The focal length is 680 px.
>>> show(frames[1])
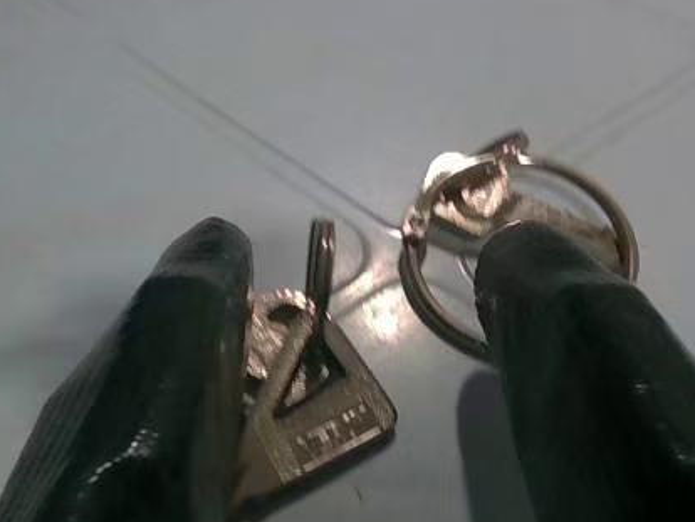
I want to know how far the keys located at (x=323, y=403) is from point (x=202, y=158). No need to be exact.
Straight line: 62 millimetres.

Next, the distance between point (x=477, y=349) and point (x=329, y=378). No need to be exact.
I'd say 25 millimetres.

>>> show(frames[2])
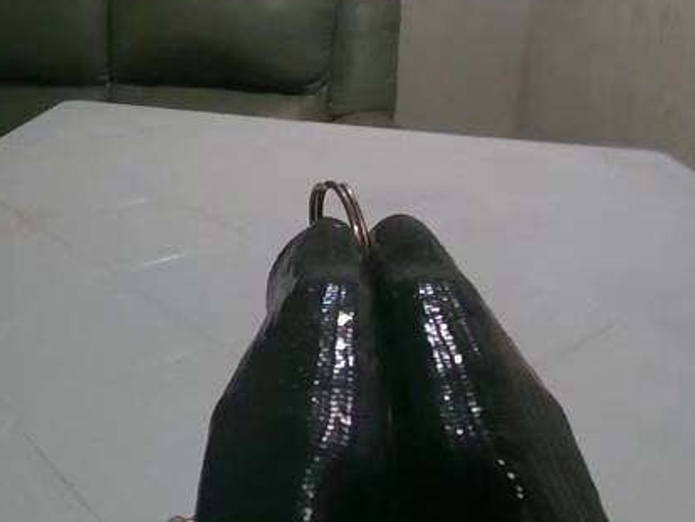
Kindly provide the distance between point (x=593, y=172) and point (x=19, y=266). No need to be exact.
About 633 millimetres.

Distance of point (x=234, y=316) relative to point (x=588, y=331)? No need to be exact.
About 212 millimetres, straight-line.

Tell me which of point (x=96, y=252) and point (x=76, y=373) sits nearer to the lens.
That's point (x=76, y=373).

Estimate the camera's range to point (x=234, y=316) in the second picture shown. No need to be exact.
399 millimetres.

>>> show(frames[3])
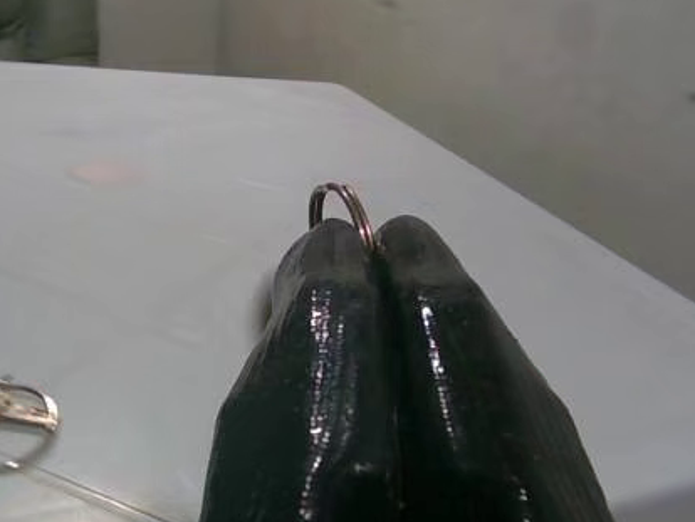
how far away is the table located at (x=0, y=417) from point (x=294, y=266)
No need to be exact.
My estimate is 236 millimetres.

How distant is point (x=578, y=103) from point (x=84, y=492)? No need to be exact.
The distance is about 725 millimetres.

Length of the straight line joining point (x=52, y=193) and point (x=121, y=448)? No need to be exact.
Straight line: 267 millimetres.

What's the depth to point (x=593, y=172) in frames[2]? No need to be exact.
Looks like 808 millimetres.

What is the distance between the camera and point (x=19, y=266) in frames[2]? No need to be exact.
The depth is 431 millimetres.

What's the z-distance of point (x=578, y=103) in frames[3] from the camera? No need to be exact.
Maybe 813 millimetres.

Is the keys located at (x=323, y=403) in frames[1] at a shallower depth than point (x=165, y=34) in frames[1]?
Yes.

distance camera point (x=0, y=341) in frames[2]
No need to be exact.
Depth: 354 millimetres.

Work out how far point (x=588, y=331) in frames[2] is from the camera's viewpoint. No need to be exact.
I'd say 424 millimetres.

